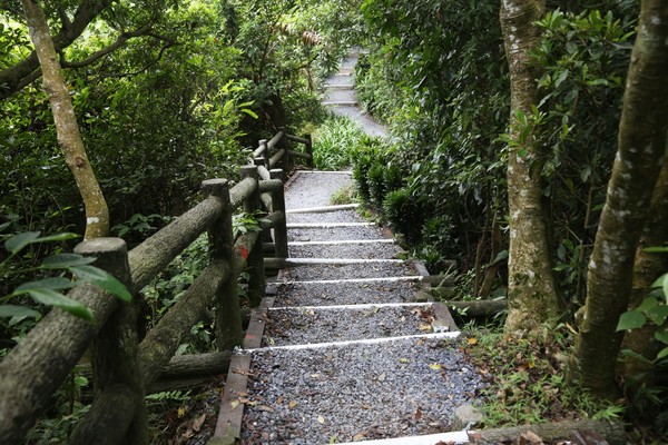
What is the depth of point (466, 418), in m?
2.482
